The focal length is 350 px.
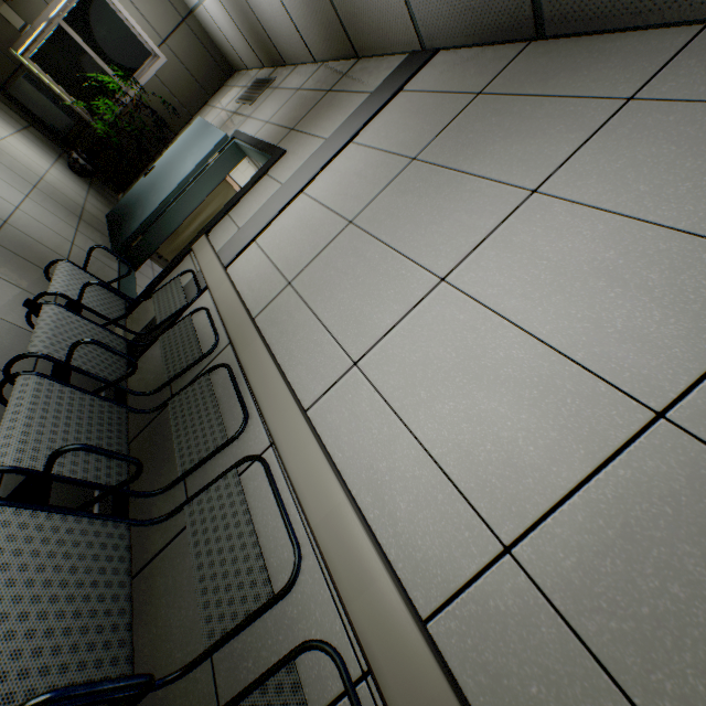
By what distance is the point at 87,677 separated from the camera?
0.90 m

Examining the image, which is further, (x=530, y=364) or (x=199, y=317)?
(x=199, y=317)

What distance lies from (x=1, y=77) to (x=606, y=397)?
8.84 metres

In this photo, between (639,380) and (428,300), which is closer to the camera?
(639,380)

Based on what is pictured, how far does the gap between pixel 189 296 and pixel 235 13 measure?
179 inches

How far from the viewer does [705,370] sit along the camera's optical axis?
835 millimetres

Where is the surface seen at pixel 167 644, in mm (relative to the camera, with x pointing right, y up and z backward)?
(-670, -1051, -1271)

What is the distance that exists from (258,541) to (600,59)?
240cm

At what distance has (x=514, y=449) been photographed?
0.97 m

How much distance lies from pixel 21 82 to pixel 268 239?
655 centimetres

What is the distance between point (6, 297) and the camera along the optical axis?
2.40 m

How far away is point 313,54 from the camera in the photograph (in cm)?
384

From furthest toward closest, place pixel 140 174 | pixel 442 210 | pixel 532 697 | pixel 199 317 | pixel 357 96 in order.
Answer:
pixel 140 174, pixel 357 96, pixel 199 317, pixel 442 210, pixel 532 697

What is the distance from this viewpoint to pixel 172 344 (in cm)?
219

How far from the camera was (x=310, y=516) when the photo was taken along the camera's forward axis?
1155mm

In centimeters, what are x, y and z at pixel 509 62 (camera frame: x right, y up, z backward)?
(85, 158, -191)

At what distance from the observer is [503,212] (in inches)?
55.6

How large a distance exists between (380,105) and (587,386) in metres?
2.41

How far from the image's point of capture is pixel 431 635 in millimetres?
844

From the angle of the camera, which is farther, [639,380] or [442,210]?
[442,210]

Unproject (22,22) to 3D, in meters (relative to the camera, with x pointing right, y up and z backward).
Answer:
(-4.95, 4.95, -5.29)

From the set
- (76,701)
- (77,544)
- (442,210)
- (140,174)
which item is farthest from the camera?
(140,174)

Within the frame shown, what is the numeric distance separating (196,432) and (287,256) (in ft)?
3.80
